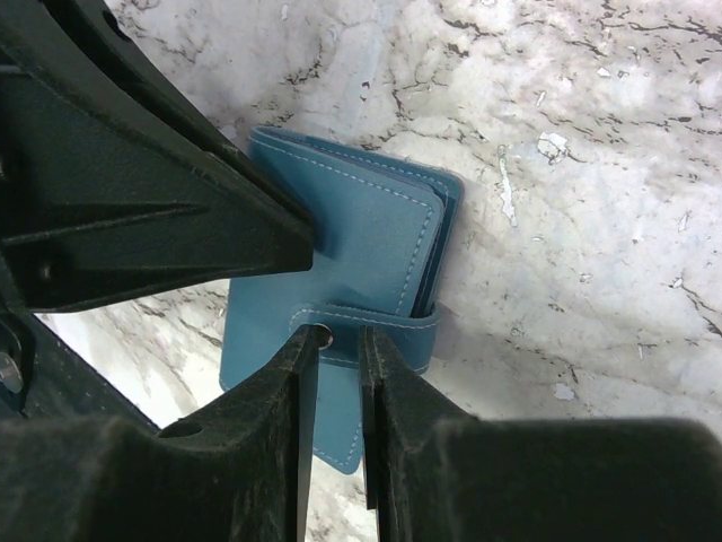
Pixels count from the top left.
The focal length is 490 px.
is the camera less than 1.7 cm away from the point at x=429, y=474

nope

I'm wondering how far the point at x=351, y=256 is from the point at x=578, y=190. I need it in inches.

Close to 2.7 in.

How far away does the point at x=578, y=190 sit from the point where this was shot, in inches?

Close to 5.2 in.

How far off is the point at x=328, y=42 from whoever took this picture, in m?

0.159 m from the camera.

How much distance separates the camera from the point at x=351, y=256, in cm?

Around 15.4 cm.

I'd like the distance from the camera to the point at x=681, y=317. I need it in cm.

12.8 cm, roughly.

